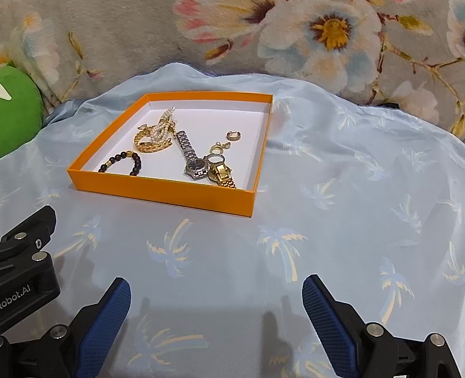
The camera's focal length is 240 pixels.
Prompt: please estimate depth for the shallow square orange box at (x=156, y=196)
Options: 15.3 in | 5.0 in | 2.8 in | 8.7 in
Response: 8.7 in

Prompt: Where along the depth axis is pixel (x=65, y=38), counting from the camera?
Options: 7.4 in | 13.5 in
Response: 13.5 in

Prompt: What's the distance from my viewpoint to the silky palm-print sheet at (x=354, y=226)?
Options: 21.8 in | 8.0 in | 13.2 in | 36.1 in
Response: 8.0 in

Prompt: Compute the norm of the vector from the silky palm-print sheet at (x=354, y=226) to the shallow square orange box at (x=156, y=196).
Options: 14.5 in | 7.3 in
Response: 7.3 in

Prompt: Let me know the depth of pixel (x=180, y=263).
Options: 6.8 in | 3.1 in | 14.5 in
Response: 6.8 in

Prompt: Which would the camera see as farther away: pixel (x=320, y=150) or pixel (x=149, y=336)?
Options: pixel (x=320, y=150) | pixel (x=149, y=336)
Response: pixel (x=320, y=150)

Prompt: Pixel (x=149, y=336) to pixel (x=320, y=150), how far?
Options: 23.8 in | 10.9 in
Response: 10.9 in

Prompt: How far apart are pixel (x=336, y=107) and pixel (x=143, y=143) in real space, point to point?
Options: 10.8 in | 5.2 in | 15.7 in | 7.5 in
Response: 10.8 in

